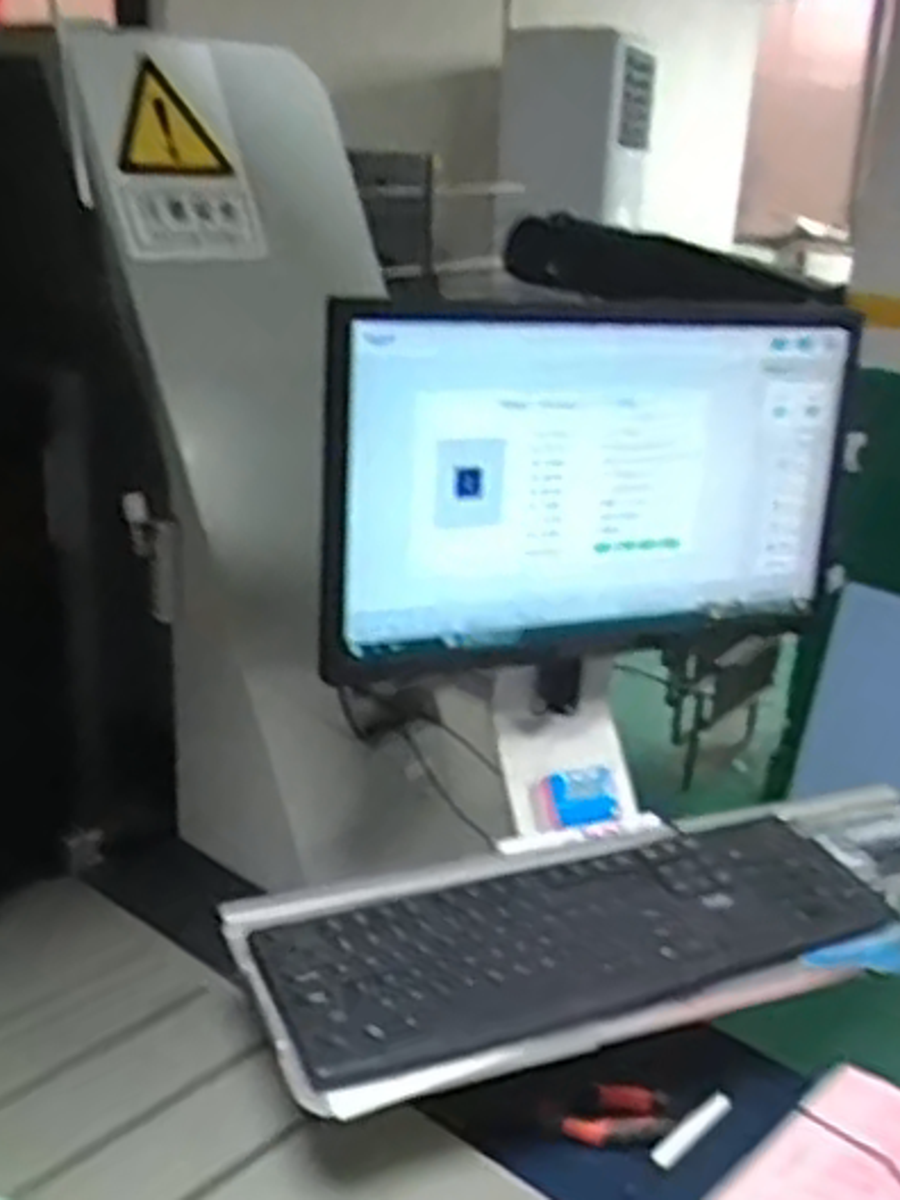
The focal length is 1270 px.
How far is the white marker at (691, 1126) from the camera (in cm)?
86.3
